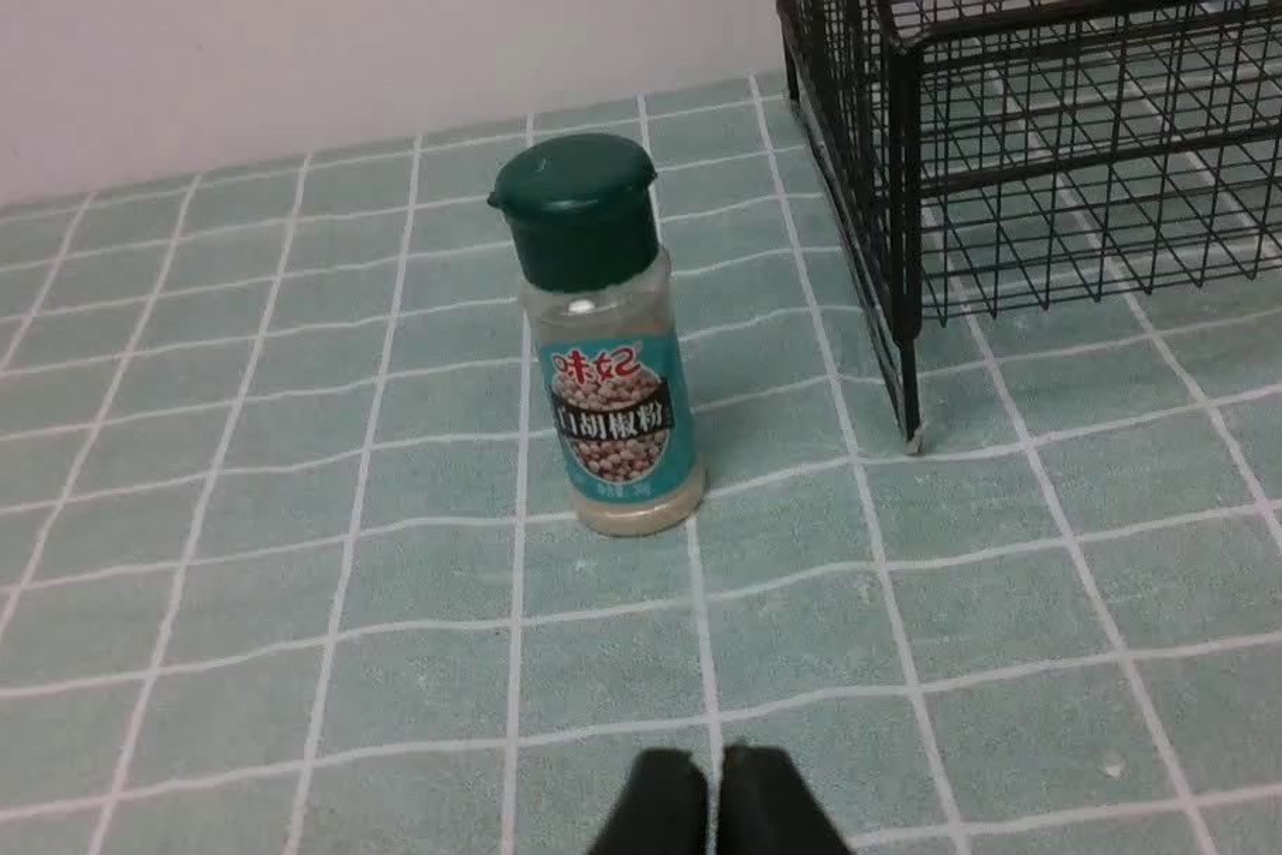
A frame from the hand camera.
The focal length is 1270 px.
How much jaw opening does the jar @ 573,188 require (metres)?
Width-wise, the jar @ 573,188 comes in at 0.034 metres.
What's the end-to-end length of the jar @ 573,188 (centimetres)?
Measured end to end, the jar @ 573,188 is approximately 10.5 centimetres.
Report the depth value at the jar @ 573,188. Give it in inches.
The camera sees the jar @ 573,188 at a depth of 11.1 inches.
